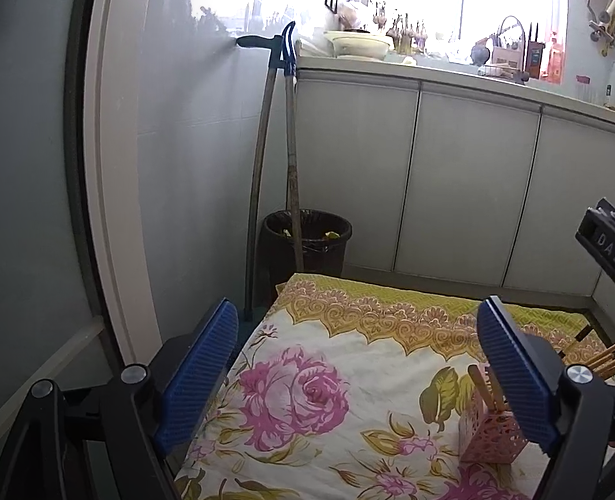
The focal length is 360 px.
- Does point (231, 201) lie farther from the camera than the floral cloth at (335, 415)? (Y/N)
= Y.
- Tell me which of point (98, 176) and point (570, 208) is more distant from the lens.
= point (570, 208)
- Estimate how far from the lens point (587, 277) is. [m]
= 1.029
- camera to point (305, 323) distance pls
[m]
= 0.563
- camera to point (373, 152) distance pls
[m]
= 1.079
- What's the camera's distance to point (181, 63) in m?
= 0.526
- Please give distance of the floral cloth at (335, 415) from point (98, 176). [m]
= 0.367
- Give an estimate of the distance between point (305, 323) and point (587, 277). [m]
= 1.136
